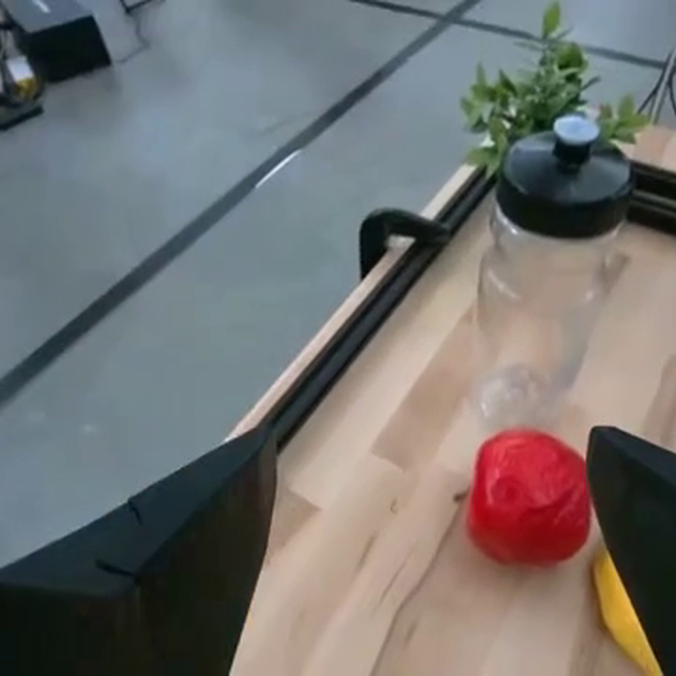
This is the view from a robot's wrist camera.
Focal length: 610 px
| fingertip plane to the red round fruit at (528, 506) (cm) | 18.5 |
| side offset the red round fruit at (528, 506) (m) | right by 0.070 |
